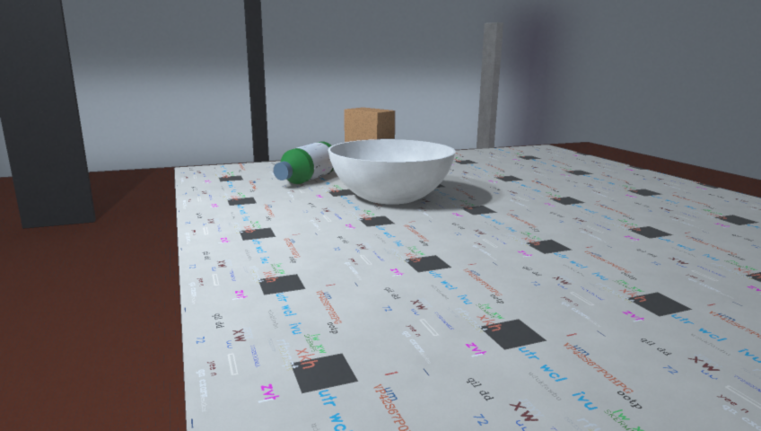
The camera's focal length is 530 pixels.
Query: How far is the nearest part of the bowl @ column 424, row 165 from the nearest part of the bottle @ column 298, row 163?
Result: 6.1 cm.
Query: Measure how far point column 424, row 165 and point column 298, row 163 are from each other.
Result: 24.7 cm.
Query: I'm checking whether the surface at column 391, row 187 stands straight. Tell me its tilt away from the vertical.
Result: 32 deg.
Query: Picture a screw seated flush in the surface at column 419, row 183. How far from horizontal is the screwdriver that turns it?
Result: 30 deg.
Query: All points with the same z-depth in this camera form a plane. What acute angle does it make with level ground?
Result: 73 deg.
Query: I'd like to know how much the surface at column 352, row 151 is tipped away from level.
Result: 74 deg.
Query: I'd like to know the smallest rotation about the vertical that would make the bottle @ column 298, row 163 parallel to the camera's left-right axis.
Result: 65 deg.
